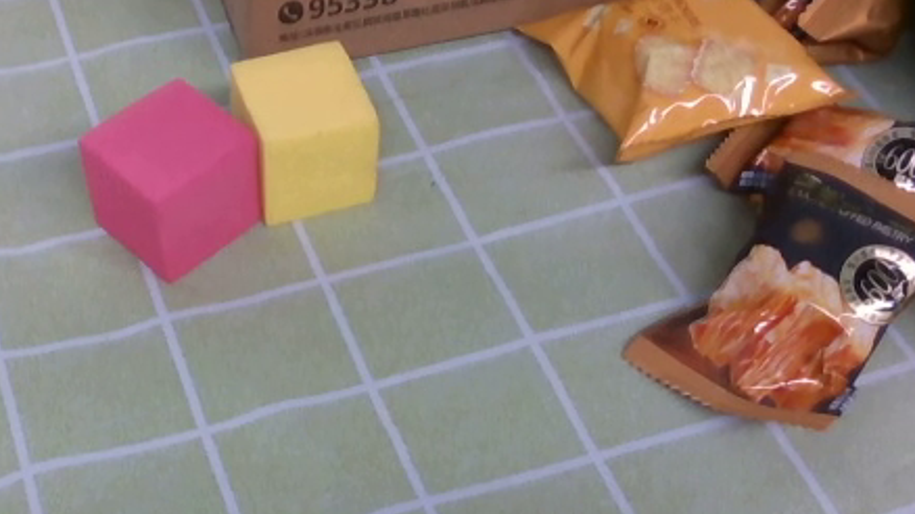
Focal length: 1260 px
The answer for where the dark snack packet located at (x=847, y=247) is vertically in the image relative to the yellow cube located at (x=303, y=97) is down.
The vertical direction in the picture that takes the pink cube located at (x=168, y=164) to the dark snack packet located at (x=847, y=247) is down.
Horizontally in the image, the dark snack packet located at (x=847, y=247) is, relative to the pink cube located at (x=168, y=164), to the right.
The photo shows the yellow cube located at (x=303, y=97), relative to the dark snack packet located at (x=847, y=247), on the left.
